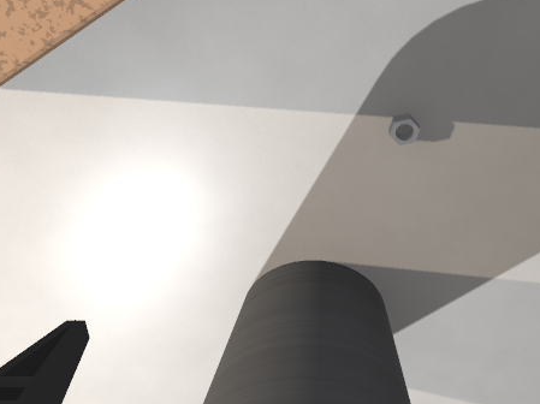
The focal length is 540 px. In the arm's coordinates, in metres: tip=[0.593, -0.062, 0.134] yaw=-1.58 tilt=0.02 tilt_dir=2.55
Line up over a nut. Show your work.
Nut: pixel (408, 136)
Going straight down, the gripper lands at: (335, 115)
Error right in the picture ≈ 0.026 m
Error up in the picture ≈ -0.007 m
Picture right, in the arm's axes = (cos(yaw), sin(yaw)) = (cos(-1.58), sin(-1.58)) = (-0.009, -1.000)
Picture up, in the arm's axes = (-sin(yaw), cos(yaw)) = (1.000, -0.009)
Move = error right × picture right + error up × picture up = 0.026 × (-0.009, -1.000) + (-0.007) × (1.000, -0.009) = (-0.007, -0.026) m
New position = tip + move = (0.593, -0.062) + (-0.007, -0.026) = (0.586, -0.088) m
Distance to move = √((-0.007)² + (-0.026)²) = 0.027 m
Lined up to begin with (within 0.02 m)? 0.027 ≥ 0.02, so no
